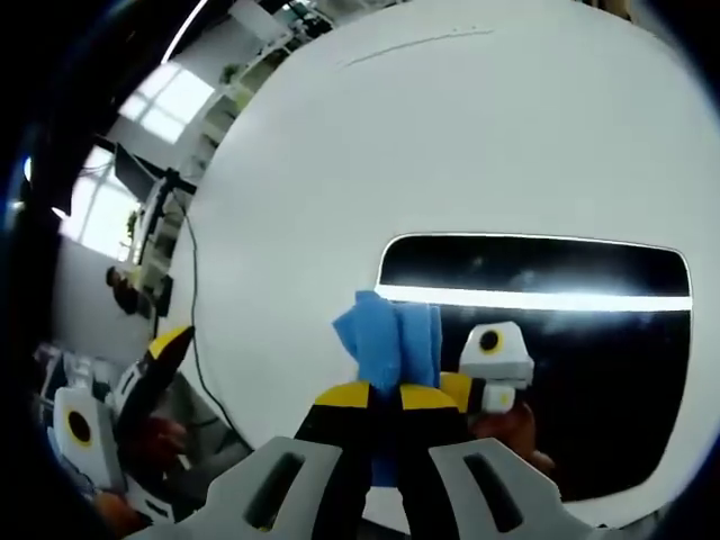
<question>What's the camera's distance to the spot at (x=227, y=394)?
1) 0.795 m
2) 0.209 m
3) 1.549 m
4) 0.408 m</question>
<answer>2)</answer>
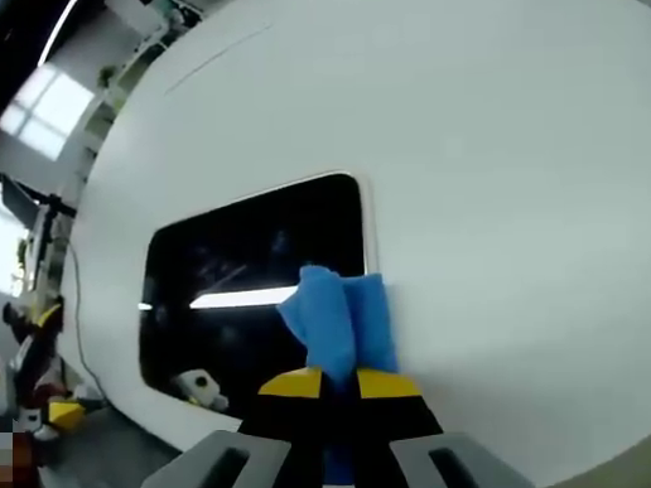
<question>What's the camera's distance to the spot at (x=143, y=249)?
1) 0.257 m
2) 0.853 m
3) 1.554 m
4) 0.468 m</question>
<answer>1)</answer>
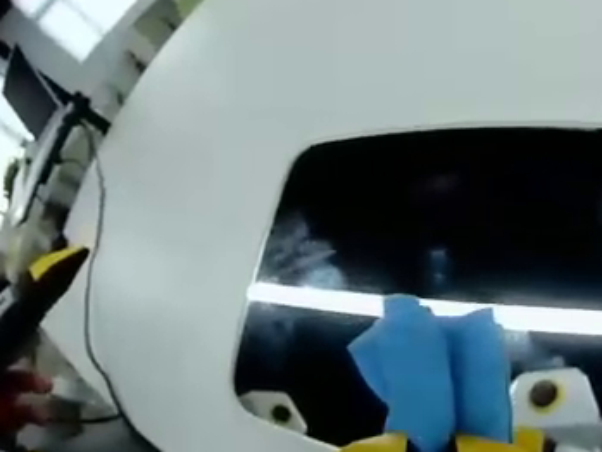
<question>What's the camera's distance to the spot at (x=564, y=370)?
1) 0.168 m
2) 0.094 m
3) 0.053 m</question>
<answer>2)</answer>
